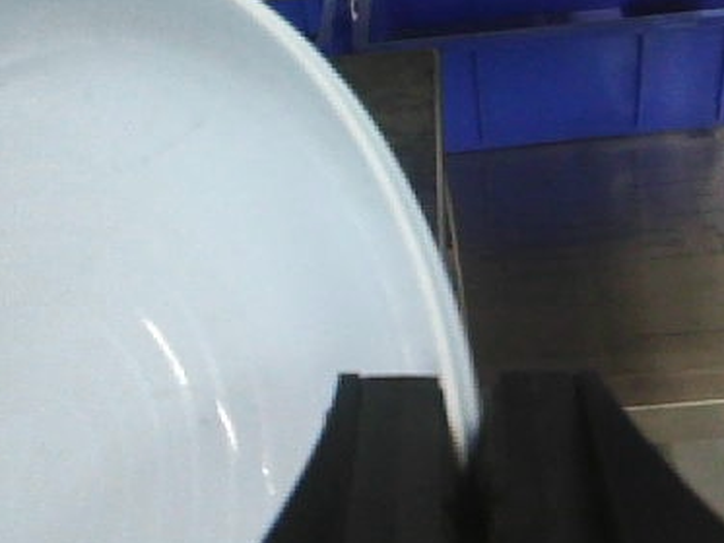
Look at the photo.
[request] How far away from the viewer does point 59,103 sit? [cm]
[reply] Point 59,103 sits about 17.6 cm away.
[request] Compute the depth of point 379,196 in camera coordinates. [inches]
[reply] About 5.5 in.
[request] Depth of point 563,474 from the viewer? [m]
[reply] 0.096 m from the camera.
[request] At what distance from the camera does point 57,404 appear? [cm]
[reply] Looks like 17.6 cm.
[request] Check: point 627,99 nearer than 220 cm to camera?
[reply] yep
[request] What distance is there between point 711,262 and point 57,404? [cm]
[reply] About 91.6 cm, straight-line.
